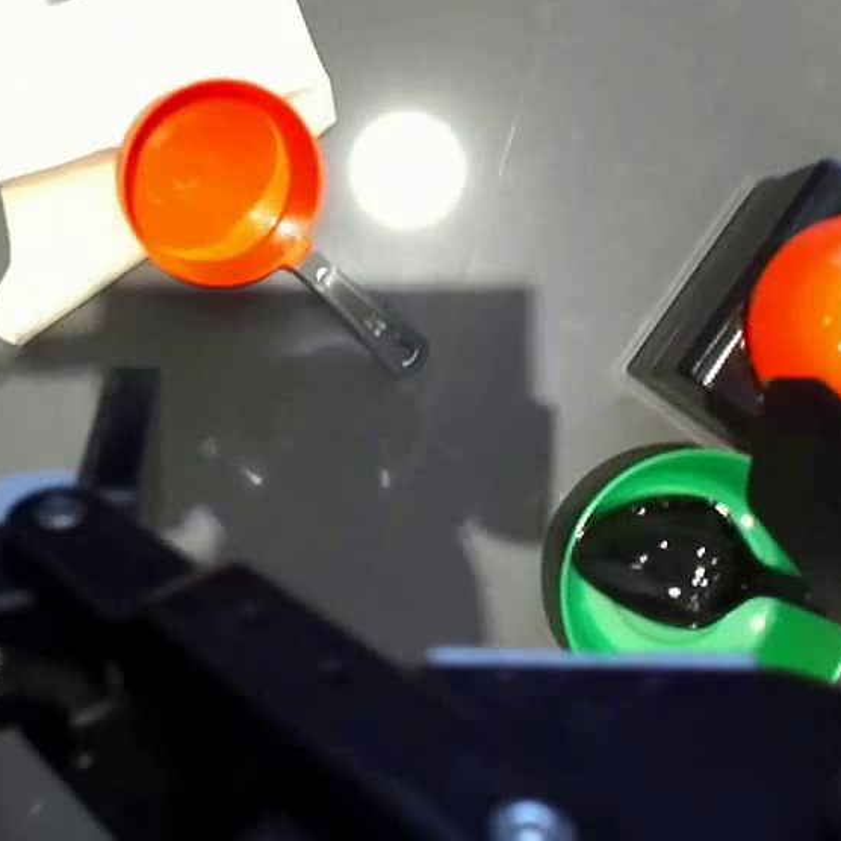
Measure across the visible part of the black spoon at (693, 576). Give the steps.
Actual size ≈ 5.7 cm
Opposite edges: (684, 496), (700, 627)
Size in the image = √((700 − 684)² + (627 − 496)²) = 132 px
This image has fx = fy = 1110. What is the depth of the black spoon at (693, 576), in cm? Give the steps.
Depth = focal length × actual size / size in the image = 1110 × 5.7 / 132 = 47.9 cm
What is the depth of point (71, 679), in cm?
11.7
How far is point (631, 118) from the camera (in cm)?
54.3
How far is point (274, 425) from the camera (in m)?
0.531
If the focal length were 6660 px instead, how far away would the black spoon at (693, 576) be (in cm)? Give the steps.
Depth = focal length × actual size / size in the image = 6660 × 5.7 / 132 = 287.6 cm
